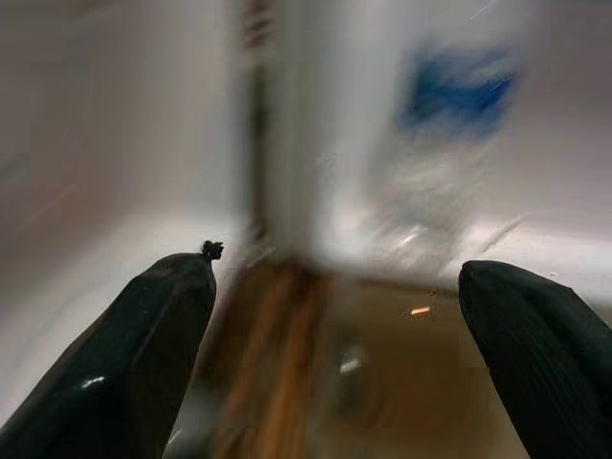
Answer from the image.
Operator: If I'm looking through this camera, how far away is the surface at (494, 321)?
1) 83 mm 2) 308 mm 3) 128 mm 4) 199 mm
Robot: 1
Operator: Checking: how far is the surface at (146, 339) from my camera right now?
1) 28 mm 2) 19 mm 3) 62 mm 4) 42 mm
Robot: 3
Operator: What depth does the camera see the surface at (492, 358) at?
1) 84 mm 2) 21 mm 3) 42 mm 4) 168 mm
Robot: 1
